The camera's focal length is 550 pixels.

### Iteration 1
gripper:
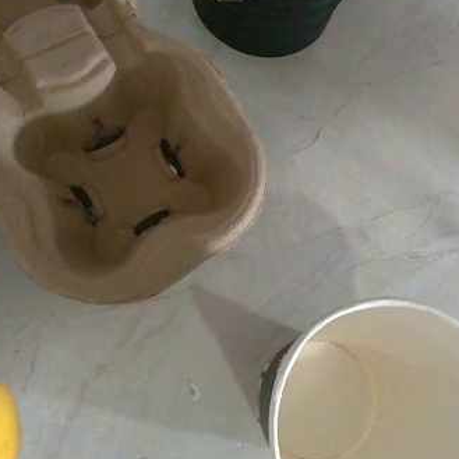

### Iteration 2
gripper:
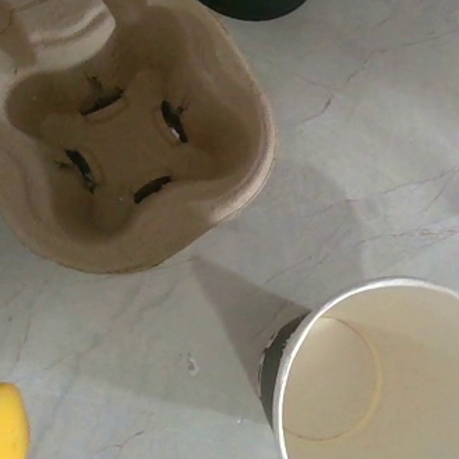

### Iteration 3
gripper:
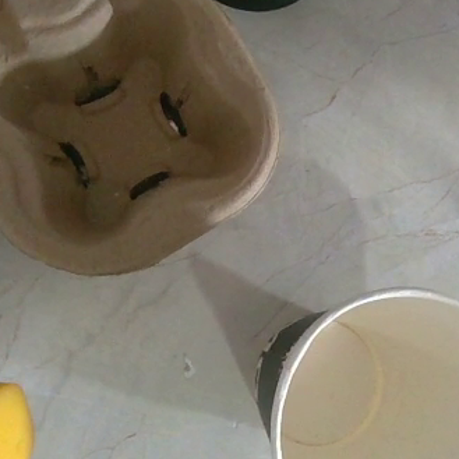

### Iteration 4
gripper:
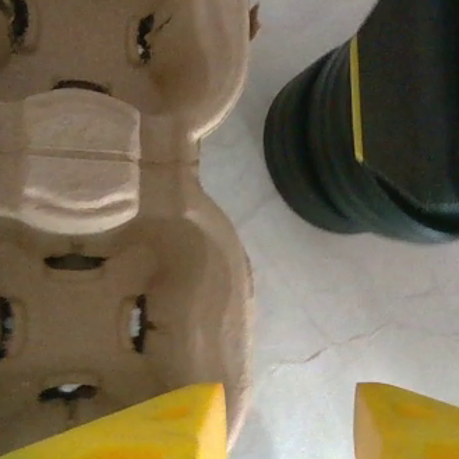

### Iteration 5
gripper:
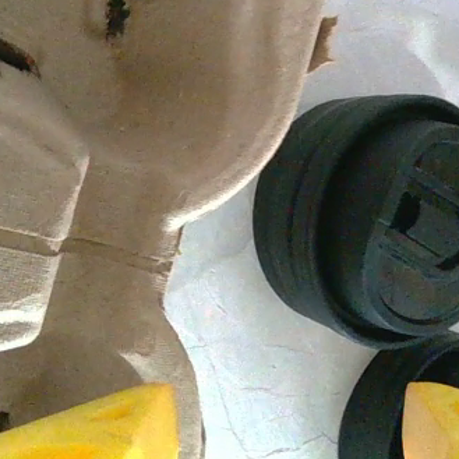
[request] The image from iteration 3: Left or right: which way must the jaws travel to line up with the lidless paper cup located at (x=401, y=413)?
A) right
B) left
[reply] A
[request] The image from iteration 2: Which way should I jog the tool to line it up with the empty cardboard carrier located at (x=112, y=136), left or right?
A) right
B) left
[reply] B
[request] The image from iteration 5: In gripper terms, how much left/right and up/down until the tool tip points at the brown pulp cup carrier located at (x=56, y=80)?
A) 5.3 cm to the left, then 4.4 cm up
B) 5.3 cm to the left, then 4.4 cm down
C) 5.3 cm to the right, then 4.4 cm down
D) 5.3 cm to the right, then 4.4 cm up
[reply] A
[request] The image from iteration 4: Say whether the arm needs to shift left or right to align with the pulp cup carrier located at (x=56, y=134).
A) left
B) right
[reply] A
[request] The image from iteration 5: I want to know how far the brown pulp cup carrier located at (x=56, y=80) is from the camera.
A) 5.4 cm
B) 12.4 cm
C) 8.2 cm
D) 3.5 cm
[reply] B
